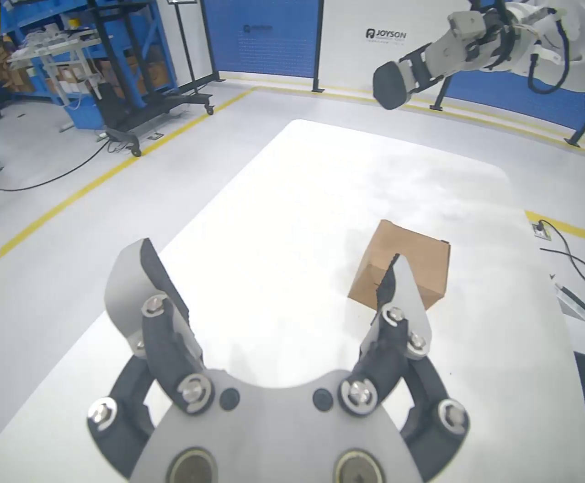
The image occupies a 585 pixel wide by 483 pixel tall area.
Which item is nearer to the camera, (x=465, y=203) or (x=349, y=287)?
(x=349, y=287)

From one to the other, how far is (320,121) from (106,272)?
2.162 m

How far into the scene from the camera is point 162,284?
3.31 inches

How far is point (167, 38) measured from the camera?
232.8cm

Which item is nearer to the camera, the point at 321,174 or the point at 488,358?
the point at 488,358

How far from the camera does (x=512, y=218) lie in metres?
0.408

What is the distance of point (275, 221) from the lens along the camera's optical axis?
0.385 m

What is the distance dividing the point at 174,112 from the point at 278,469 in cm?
306.8

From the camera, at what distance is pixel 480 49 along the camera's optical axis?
211 millimetres

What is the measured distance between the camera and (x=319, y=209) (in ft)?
1.333

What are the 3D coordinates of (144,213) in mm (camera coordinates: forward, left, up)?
(1312, 826, 194)

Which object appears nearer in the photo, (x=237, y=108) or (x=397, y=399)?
(x=397, y=399)

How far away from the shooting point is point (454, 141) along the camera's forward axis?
1.891 m

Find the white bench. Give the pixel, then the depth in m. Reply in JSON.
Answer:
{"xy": [320, 193], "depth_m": 0.438}

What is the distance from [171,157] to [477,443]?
6.896 ft

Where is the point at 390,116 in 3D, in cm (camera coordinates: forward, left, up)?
(224.0, -117.0, 136.1)

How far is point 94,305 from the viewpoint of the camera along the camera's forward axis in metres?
0.935
